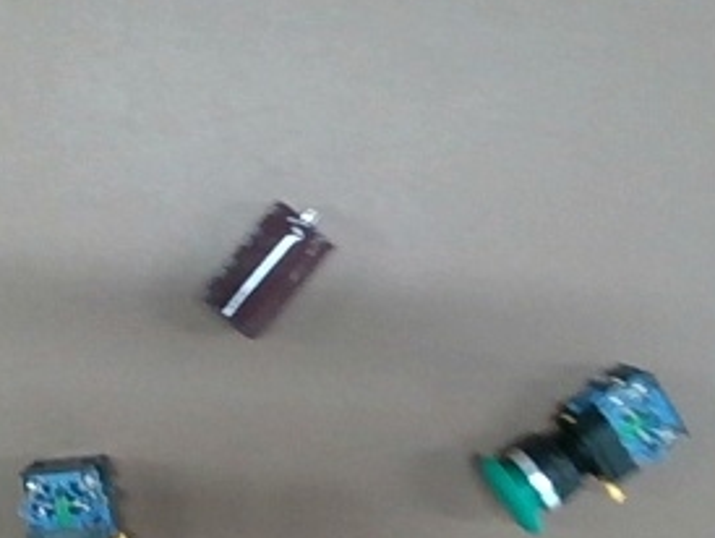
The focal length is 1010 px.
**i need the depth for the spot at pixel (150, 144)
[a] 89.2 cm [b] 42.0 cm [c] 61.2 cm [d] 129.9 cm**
b

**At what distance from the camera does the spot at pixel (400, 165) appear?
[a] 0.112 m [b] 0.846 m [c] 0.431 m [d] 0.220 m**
c

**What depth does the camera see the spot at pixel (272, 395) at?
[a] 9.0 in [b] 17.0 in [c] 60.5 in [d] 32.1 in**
b

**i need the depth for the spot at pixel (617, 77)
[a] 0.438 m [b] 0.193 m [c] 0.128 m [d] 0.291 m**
a

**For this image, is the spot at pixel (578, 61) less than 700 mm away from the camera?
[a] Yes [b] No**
a

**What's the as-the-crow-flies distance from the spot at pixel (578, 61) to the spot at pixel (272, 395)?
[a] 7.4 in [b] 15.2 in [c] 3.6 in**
a

